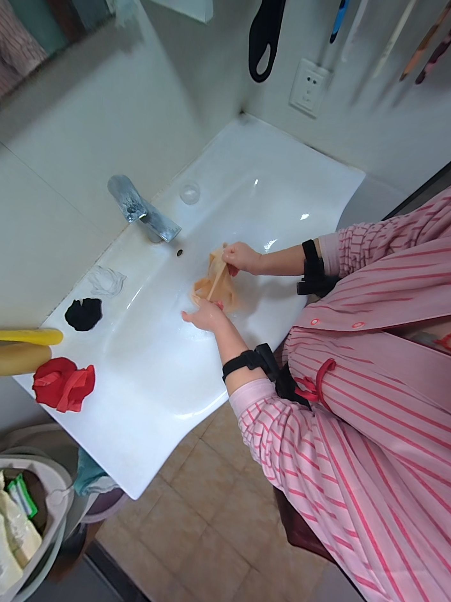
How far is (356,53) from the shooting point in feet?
1.241

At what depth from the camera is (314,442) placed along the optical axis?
0.623ft

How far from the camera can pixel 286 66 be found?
1.436ft

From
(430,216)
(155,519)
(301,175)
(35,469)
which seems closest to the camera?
(430,216)

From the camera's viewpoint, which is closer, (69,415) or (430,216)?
(430,216)

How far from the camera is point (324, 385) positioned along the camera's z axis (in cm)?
22.9

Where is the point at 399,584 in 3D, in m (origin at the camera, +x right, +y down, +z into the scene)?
(0.104, 0.169, 0.114)

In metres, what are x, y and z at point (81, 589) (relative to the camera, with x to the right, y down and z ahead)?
(-0.774, 1.544, 1.031)

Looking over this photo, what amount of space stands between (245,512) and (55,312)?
1505 mm

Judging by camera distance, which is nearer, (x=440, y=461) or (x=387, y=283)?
(x=440, y=461)

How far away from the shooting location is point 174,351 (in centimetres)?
54.7

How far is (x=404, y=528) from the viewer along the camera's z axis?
12.0cm

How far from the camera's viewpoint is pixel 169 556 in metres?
1.083

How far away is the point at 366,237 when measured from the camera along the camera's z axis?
31.2cm

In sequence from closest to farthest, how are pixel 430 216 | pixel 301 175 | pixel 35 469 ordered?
pixel 430 216 < pixel 35 469 < pixel 301 175

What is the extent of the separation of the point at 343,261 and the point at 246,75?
52.4 cm

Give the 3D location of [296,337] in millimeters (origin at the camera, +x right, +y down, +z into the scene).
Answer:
(136, 70, 367)

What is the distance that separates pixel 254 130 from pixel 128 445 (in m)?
0.920

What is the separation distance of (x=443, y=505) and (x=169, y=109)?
724 mm

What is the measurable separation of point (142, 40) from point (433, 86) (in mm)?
528

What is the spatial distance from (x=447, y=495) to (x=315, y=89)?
0.730 meters

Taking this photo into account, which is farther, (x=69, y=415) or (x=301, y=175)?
(x=301, y=175)

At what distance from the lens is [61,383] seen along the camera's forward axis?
16.86 inches
